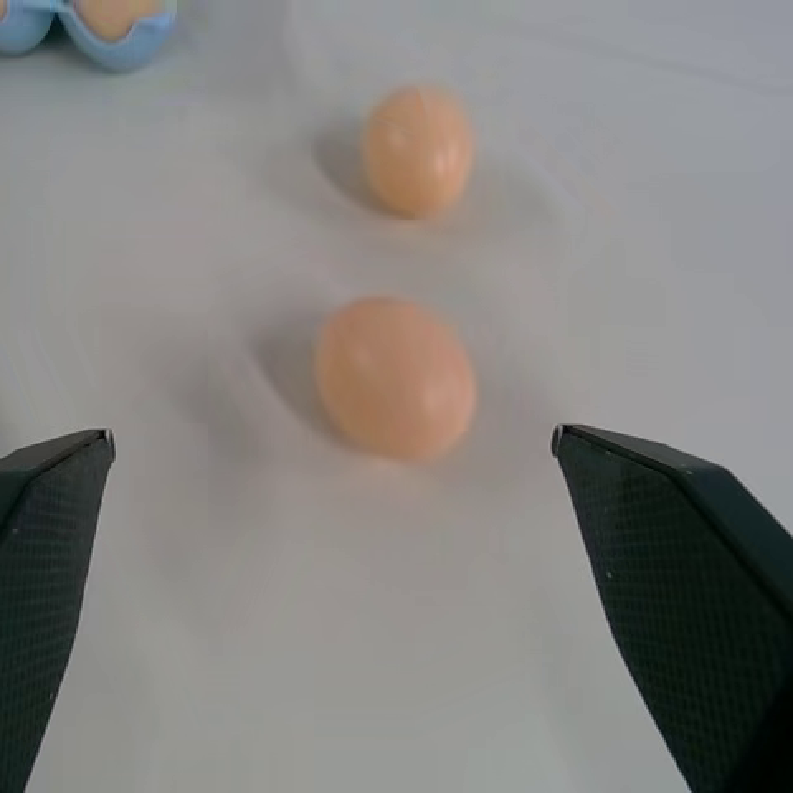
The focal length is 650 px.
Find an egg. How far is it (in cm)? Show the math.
Position in the image: (392, 367)
Opposite edges: (316, 379), (474, 379)
Span in pixels = 474 - 316 = 158 px
Actual span ≈ 4.5 cm
Depth = focal length · actual span / span in pixels = 650 · 4.5 / 158 = 18.5 cm
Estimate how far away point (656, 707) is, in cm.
7.6
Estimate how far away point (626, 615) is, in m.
0.08
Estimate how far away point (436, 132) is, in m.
0.23
